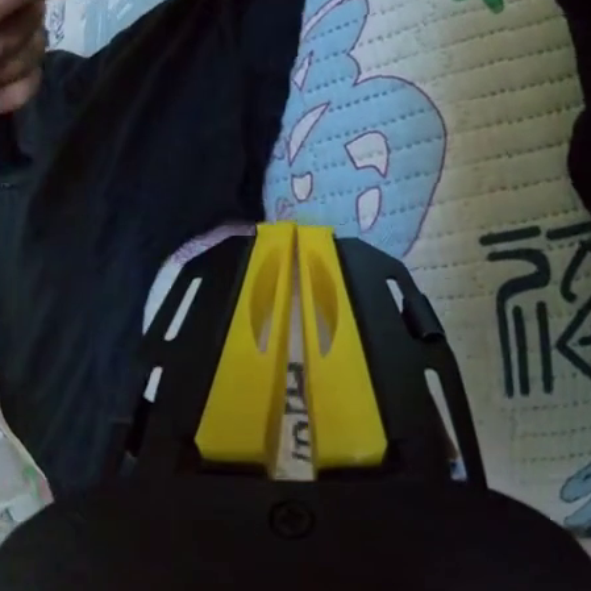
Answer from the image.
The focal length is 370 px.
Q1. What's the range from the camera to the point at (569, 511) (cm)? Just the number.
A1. 14.0

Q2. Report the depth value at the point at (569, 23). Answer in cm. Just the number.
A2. 10.1

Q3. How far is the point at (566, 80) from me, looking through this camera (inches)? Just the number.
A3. 4.4

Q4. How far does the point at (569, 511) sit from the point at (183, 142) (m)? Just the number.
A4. 0.294

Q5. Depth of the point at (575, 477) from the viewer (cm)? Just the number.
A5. 13.7

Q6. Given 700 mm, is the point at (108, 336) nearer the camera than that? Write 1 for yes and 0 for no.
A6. 1

